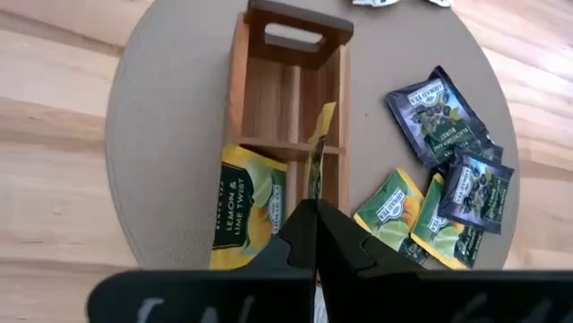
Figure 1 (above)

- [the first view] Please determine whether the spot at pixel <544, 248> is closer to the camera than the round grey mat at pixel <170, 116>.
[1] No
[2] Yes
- 1
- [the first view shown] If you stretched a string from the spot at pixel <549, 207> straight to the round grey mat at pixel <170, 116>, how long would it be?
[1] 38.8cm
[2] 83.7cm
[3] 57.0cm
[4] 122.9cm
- 1
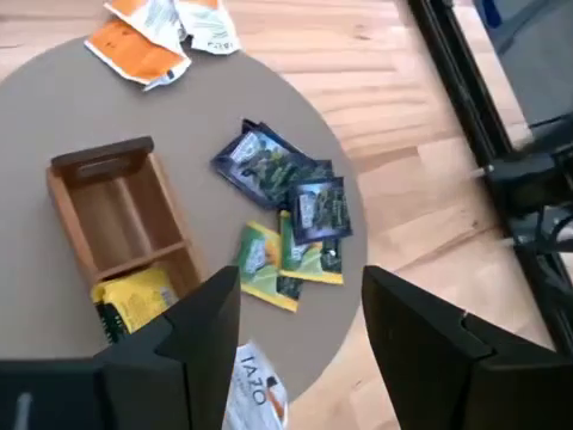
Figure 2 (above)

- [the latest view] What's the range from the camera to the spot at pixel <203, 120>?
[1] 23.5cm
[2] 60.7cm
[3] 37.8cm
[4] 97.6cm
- 3
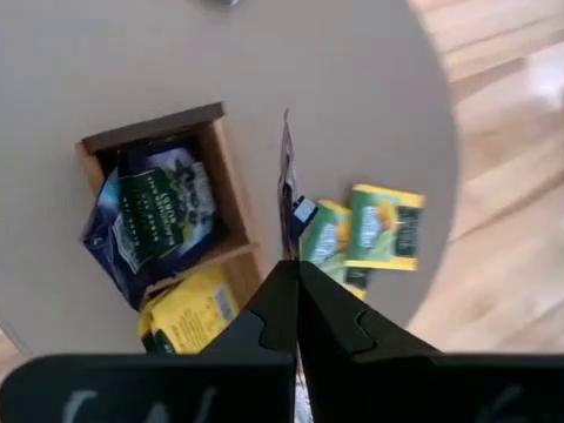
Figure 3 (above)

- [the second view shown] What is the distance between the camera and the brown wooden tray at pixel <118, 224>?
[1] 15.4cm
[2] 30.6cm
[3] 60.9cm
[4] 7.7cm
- 2
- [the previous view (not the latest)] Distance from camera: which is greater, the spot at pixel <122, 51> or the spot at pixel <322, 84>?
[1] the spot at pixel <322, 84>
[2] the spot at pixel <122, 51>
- 1
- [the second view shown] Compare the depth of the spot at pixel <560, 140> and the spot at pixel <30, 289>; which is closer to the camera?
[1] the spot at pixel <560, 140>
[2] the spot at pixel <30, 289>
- 1
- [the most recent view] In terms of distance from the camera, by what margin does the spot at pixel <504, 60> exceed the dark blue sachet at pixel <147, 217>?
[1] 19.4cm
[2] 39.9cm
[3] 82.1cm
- 1
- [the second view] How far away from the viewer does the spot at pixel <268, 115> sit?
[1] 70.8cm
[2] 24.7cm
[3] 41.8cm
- 3
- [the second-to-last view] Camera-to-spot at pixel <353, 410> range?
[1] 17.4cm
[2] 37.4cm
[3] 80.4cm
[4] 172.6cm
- 2
